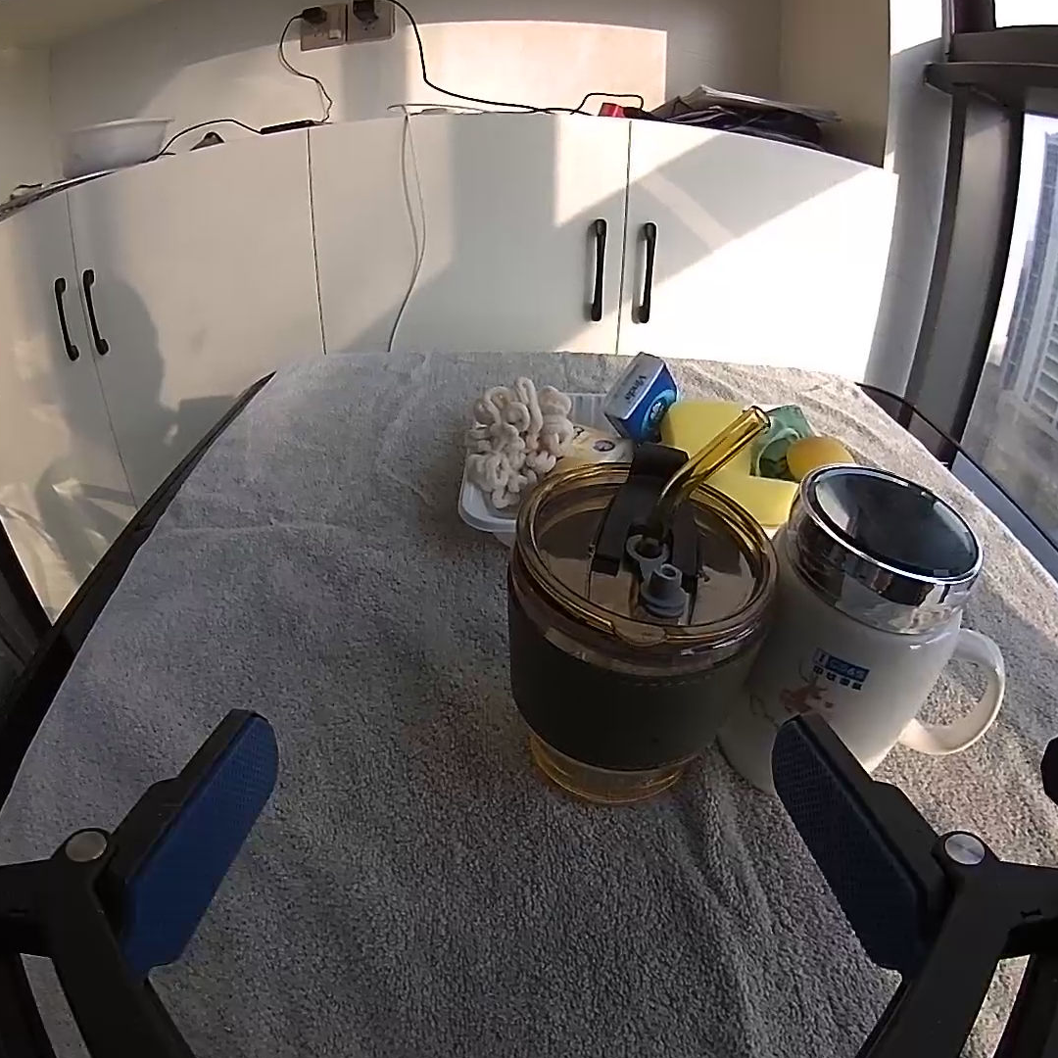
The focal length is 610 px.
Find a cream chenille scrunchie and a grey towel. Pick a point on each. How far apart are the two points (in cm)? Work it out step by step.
Cream chenille scrunchie: at (523, 430), depth ≈ 36.0 cm
Grey towel: at (447, 974), depth ≈ 16.6 cm
Offset in the image plane ≈ 21.6 cm
Depth offset = 36.0 - 16.6 = 19.4 cm
Total distance = √(offset in the image plane² + depth offset²) = √(21.6² + 19.4²) = 29.0 cm
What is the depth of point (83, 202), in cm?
56.7
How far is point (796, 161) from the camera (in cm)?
58.9
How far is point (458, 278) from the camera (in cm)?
68.7
